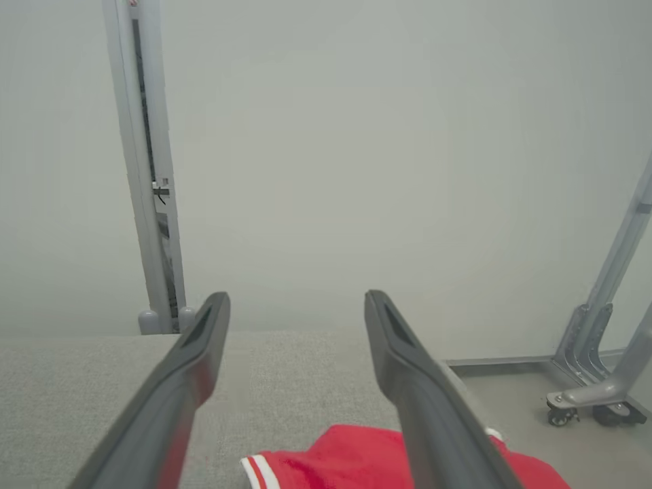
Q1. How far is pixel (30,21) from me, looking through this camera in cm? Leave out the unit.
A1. 46.8

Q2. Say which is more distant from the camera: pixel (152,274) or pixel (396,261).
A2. pixel (396,261)

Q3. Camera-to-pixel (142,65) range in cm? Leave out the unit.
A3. 53.2

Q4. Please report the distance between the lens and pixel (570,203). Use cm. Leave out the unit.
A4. 75.0

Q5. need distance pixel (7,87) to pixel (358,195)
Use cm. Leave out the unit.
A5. 60.9

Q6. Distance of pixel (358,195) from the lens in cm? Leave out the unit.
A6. 66.2

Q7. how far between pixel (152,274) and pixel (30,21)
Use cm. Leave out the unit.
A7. 43.8

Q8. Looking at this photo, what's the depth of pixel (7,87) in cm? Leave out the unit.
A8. 48.1

